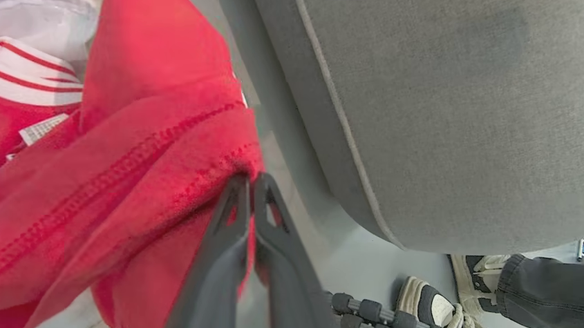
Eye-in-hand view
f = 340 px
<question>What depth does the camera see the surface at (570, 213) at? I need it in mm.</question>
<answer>330 mm.</answer>
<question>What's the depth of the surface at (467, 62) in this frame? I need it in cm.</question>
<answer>29.9 cm.</answer>
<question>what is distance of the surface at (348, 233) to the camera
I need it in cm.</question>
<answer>57.4 cm.</answer>
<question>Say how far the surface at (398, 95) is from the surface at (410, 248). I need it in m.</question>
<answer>0.194 m.</answer>
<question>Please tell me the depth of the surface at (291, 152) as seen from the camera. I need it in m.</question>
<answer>0.496 m.</answer>
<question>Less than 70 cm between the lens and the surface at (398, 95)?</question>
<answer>Yes.</answer>
